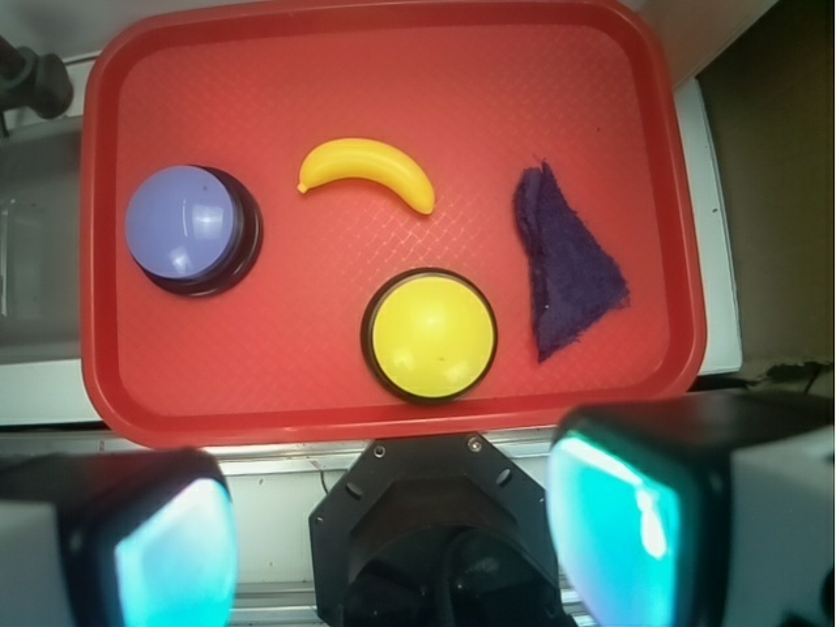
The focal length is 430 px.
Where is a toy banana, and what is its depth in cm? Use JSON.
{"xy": [369, 170], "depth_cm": 27.2}
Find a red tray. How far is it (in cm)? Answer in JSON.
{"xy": [327, 90], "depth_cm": 29.4}
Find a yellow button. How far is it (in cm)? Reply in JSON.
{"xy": [430, 335], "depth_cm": 25.2}
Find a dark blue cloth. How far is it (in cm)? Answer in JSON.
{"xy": [564, 265], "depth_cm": 27.5}
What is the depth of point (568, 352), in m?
0.29
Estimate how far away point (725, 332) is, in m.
0.30
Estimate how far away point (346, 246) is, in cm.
28.9
